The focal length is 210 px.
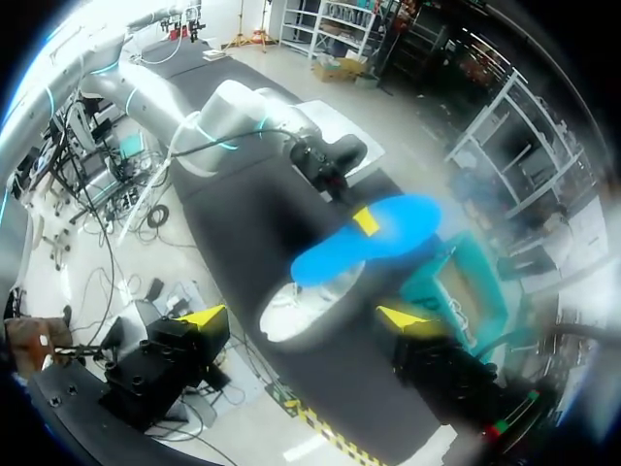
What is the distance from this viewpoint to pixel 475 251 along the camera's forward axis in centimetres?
51.1

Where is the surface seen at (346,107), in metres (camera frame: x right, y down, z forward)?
(0.571, -1.706, 2.314)

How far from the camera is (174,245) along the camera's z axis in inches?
48.27

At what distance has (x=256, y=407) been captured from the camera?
35.43 inches

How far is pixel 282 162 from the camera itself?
672mm

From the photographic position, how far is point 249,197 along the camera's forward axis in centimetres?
59.8

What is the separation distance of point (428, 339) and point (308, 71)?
3.85 meters

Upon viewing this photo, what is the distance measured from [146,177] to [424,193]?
2.76 metres

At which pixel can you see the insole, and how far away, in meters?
(374, 238), 0.290 meters

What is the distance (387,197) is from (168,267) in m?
1.35

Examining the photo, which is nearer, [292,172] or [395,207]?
[395,207]

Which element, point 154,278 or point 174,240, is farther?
point 174,240

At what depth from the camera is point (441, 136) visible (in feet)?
8.38

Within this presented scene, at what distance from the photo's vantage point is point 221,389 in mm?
832

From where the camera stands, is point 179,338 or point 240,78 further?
point 240,78

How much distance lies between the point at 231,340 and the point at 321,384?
2.543 ft

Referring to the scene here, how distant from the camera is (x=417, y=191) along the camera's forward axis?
1.90 meters

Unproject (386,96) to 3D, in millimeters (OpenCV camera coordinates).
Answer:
(1421, -2384, 2728)
